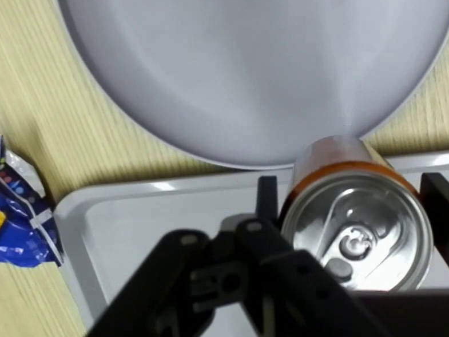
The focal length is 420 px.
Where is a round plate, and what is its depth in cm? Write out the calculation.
Pixel: (258, 52)
Opposite edges: (83, 60), (434, 60)
Apparent span = 434 − 83 = 351 px
Real span ≈ 24.3 cm
Distance from the camera = focal length × real span / apparent span = 420 × 24.3 / 351 = 29.1 cm
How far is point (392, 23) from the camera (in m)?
0.276
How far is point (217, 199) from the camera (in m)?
0.344
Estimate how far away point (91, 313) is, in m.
0.390
